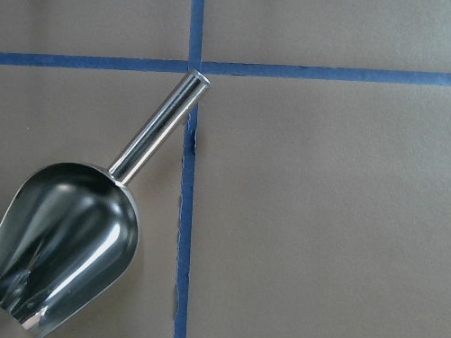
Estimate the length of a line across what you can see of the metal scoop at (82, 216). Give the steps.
True size ≈ 23.1 cm
Endpoints: (4, 309), (202, 75)
Size in the image = sqrt((202 - 4)^2 + (309 - 75)^2) = 307 px
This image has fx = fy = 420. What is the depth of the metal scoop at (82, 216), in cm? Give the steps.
Depth = focal length * true size / size in the image = 420 * 23.1 / 307 = 31.6 cm
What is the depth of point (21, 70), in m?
0.349
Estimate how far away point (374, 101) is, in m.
0.345
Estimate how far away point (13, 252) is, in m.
0.314
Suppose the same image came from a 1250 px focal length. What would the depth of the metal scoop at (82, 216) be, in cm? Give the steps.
Depth = focal length * true size / size in the image = 1250 * 23.1 / 307 = 94.1 cm
